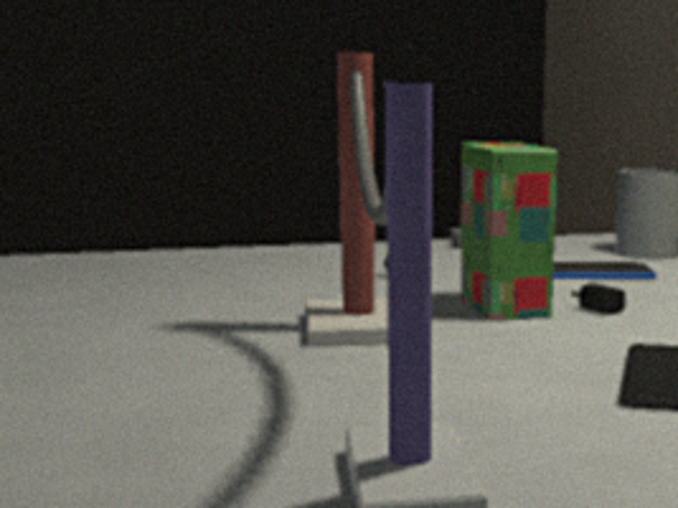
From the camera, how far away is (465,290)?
100.9cm

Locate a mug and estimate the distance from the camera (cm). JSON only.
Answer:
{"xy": [653, 214], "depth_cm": 125.3}

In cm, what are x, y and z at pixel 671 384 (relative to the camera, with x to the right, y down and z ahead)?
(23.1, 9.1, 69.0)

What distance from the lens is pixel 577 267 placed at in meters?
1.161

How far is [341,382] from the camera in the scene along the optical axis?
0.750m

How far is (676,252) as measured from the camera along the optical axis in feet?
4.175

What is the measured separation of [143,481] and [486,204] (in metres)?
0.461

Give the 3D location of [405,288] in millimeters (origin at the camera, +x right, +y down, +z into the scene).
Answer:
(33, 17, 522)

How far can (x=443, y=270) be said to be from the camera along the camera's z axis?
3.934ft

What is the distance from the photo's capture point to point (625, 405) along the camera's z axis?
0.668m

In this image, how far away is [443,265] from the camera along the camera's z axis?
1233mm

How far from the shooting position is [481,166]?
3.097ft
